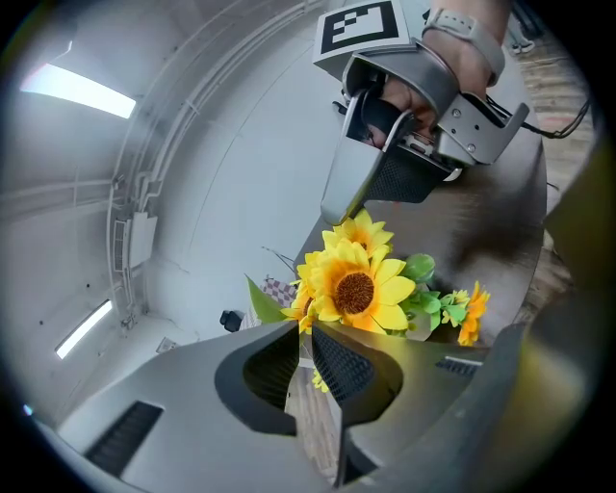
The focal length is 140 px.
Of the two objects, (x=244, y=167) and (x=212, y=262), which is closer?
(x=244, y=167)

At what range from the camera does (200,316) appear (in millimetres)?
2559

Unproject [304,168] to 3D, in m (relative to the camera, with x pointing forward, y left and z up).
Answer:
(1.975, 0.078, 1.165)

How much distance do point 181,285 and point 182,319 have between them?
40.02 inches

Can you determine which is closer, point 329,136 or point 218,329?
point 329,136

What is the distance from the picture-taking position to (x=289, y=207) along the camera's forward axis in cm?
214.8

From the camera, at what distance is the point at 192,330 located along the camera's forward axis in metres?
2.646

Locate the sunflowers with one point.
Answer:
(353,289)

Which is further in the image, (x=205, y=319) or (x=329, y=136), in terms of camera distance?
(x=205, y=319)

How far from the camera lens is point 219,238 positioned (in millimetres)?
2132

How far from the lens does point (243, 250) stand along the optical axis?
2.272 meters

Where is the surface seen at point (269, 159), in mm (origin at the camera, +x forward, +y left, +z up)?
(1863, 573, 1265)

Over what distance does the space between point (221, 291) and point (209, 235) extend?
3.586ft

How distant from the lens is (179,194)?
177.5 centimetres

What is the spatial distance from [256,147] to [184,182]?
1264 millimetres

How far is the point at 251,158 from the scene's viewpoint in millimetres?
1817

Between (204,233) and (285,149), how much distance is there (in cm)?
181.6

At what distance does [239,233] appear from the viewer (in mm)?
2165
